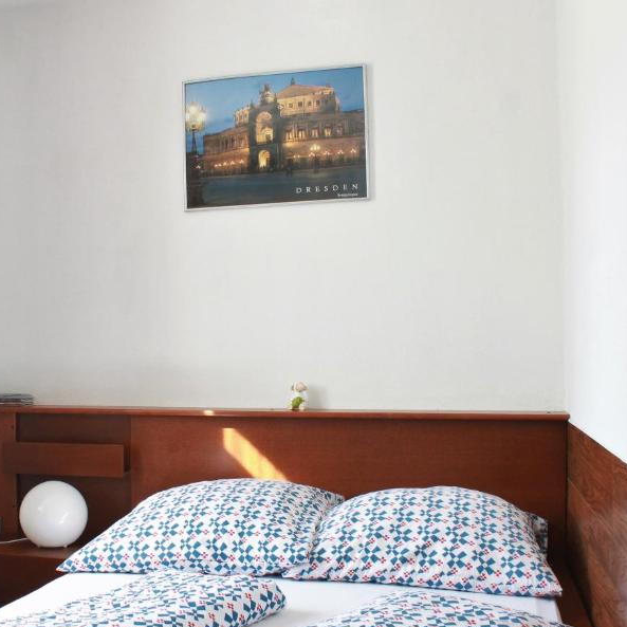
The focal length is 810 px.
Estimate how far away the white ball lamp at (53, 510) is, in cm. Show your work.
Opposite edges: (18, 514), (88, 514)
Physical size: about 23.8 cm
Size in pixels = 88 - 18 = 70 px
Depth = focal length * physical size / size in pixels = 810 * 23.8 / 70 = 275.4 cm
